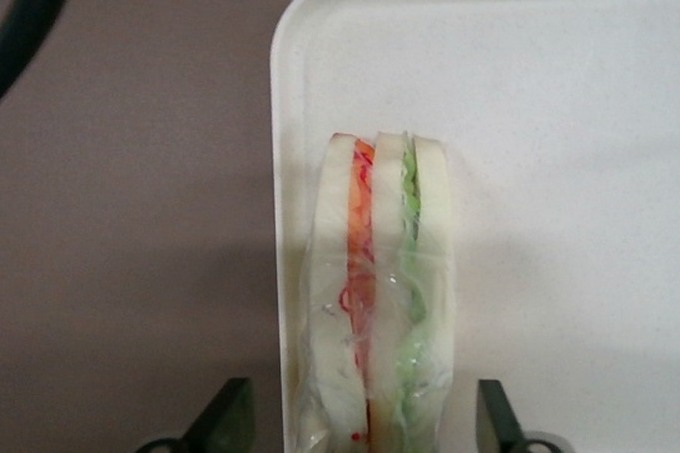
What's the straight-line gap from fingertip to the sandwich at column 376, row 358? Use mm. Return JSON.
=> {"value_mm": 23}
